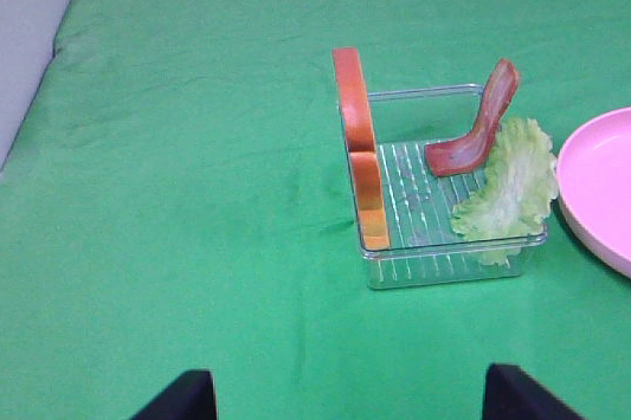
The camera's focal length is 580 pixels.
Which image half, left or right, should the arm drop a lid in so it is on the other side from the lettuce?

left

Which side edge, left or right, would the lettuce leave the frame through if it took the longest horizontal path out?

left

